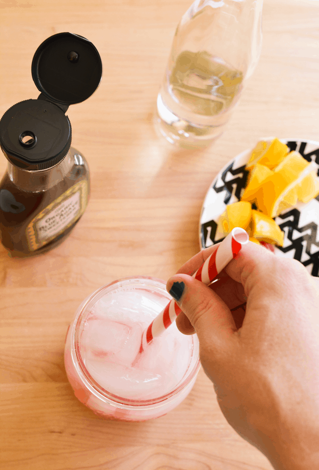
Quick one: the pink drink at 121,357 or the orange wedge at 268,154, which is farther out from the camera?
the orange wedge
Of the ice cube at 125,380 and the red and white striped straw at 202,275, which one is farther from the camera?
the ice cube
What width must the gripper clear to close on the open bottle lid at 66,68? Round it.
0.04 m
From end to end, how long is the ice cube at 125,380? Round it.
0.04 m
The orange wedge at 268,154 — how wide is it in reality? Round it.
0.02 m
